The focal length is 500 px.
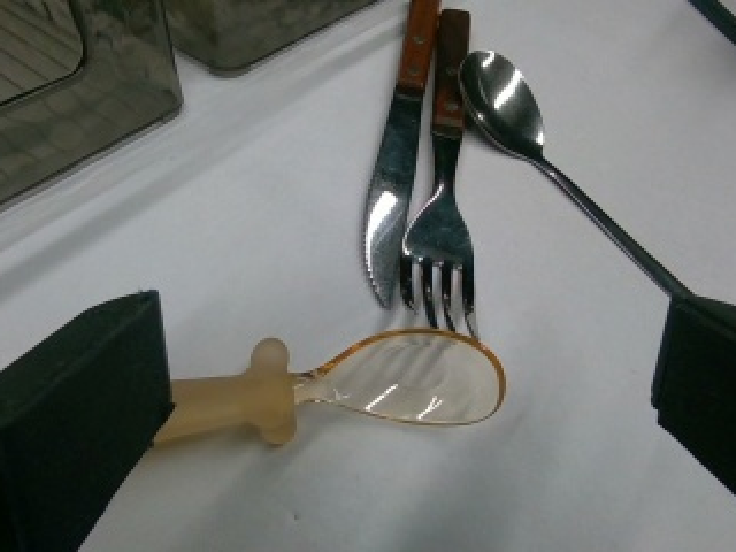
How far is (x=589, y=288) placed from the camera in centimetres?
16.6

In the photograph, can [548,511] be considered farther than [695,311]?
Yes

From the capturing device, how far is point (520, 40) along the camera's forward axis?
0.867 ft

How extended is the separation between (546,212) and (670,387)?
0.366 ft

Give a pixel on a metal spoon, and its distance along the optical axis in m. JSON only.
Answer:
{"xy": [504, 97], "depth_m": 0.203}

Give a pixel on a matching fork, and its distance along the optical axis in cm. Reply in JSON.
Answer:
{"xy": [435, 231], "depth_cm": 17.0}

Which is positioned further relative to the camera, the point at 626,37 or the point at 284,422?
the point at 626,37

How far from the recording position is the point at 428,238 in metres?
0.167

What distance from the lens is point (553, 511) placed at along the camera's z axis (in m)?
0.122

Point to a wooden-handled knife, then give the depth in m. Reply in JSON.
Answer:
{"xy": [392, 173], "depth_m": 0.183}

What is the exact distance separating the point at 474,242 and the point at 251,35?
13.1 cm

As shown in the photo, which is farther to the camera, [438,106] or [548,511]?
[438,106]

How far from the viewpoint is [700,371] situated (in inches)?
3.06

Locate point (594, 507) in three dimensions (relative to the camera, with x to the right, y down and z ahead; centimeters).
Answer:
(5.6, 5.8, 12.4)

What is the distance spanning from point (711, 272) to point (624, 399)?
7.0 centimetres

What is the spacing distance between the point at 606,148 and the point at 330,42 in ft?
0.450

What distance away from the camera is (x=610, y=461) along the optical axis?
131 mm

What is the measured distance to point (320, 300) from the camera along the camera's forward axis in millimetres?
153

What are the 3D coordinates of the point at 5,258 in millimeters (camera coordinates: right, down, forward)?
(-110, -5, 150)

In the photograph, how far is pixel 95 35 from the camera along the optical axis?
15.4cm

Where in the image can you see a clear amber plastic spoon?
(408, 380)
